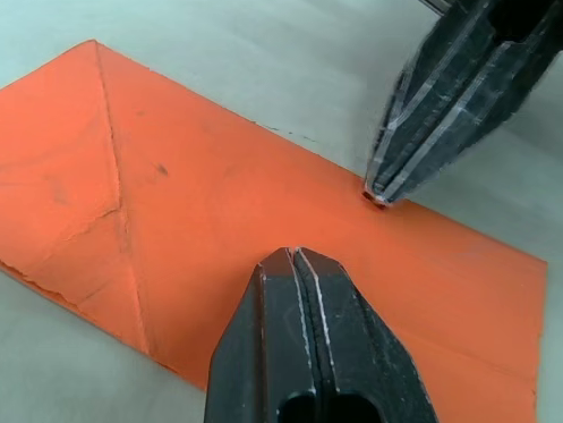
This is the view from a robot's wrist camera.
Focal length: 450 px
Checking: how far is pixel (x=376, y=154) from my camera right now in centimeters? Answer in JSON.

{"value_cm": 11.1}

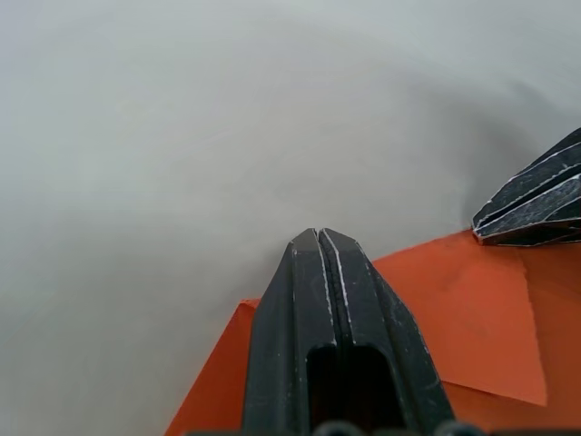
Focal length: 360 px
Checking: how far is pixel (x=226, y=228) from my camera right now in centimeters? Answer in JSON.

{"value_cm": 10.3}

